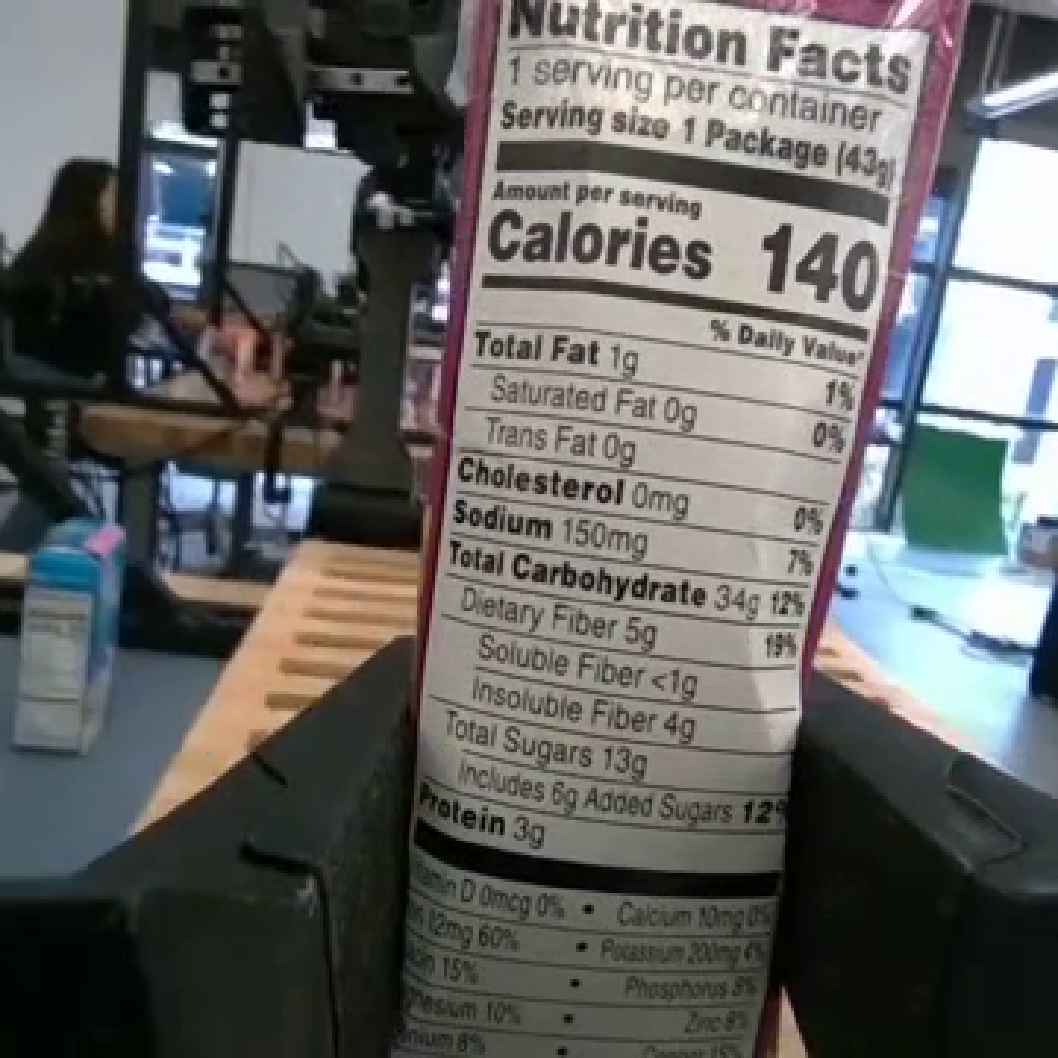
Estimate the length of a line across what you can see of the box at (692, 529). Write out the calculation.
Real span ≈ 3.5 cm
Edge pixels: (428, 501), (840, 546)
Span in pixels = √((840 − 428)² + (546 − 501)²) = 414 px
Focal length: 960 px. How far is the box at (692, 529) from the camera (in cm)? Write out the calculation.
Distance = focal length × real span / span in pixels = 960 × 3.5 / 414 = 8.1 cm
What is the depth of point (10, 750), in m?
0.568
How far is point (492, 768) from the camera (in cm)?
8.0
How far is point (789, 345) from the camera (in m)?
0.076
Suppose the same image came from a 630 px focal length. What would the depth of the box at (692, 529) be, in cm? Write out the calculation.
Distance = focal length × real span / span in pixels = 630 × 3.5 / 414 = 5.3 cm
